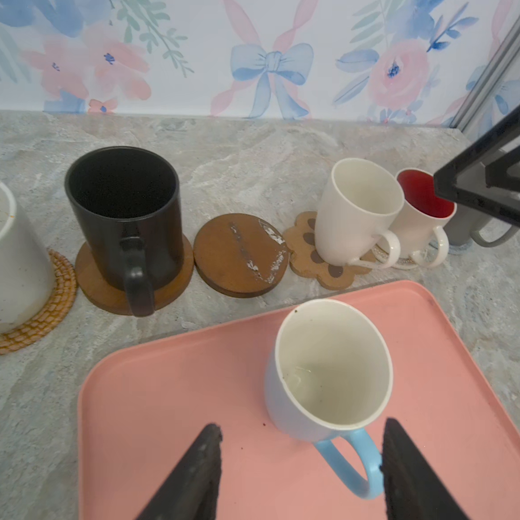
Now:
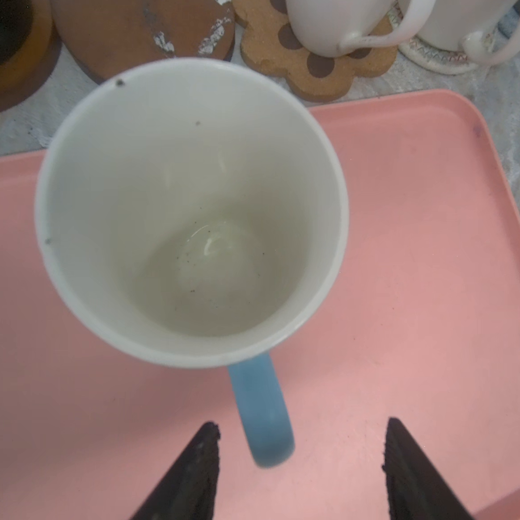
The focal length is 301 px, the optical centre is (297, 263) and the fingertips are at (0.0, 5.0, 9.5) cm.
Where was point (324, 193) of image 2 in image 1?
[378, 350]
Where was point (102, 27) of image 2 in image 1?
[219, 259]
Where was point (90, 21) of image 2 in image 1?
[212, 256]
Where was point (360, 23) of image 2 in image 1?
[358, 254]
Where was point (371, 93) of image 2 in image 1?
[365, 283]
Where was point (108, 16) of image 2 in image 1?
[222, 254]
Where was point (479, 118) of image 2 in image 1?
[430, 294]
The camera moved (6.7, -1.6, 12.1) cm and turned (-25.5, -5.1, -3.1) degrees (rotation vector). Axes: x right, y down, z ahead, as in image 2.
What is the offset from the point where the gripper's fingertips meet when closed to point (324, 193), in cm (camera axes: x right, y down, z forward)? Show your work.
Same point in image 1: (378, 350)
Lens distortion: small
Without the rotation = (378, 350) rotated by (25.5, 5.1, 3.1) degrees = (404, 219)
Shift in x = 404 - 324 = 80 px
Pixels from centre = 404 - 297 = 107 px
Depth = (focal length · move right - pixels from centre · move ahead) / shift = (301 · 6.7 - 107 · 12.1) / 80 = (2016.7 - 1294.7) / 80 = 722 / 80 = 9.0 cm
Right of the camera = (x - centre x) · depth / focal length = (324 - 297) · 9.0 / 301 = 0.8 cm
Down from the camera = (y - centre y) · depth / focal length = (193 - 263) · 9.0 / 301 = -2.1 cm
From the fingertips = (right, down, depth) - fingertips = (0.8, -2.1, 9.0) - (0.0, 5.0, 9.5) = (0.8, -7.1, -0.5) cm
Between the fingers? no
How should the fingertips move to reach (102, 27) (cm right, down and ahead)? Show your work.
Same point in image 1: (219, 259)
Lens distortion: small
Without the rotation = (219, 259) rotated by (25.5, 5.1, 3.1) degrees = (244, 112)
Shift in x = 244 - 102 = 142 px
Pixels from centre = 244 - 297 = -53 px
Depth = (focal length · move right - pixels from centre · move ahead) / shift = (301 · 6.7 - (-53) · 12.1) / 142 = (2016.7 - (-641.3)) / 142 = 2658 / 142 = 18.7 cm
Right of the camera ≈ -12.2 cm
Down from the camera ≈ -13.8 cm
From the fingertips = (right, down, depth) - fingertips = (-12.2, -13.8, 18.7) - (0.0, 5.0, 9.5) = (-12.2, -18.8, 9.2) cm
Between the fingers? no
